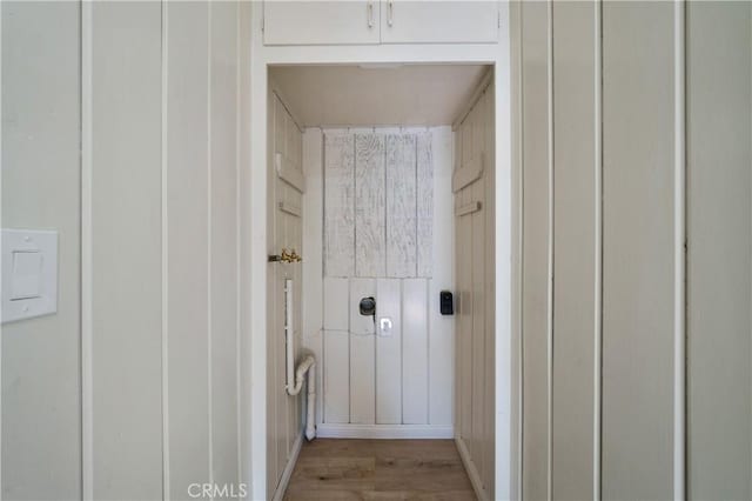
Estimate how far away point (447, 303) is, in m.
1.97
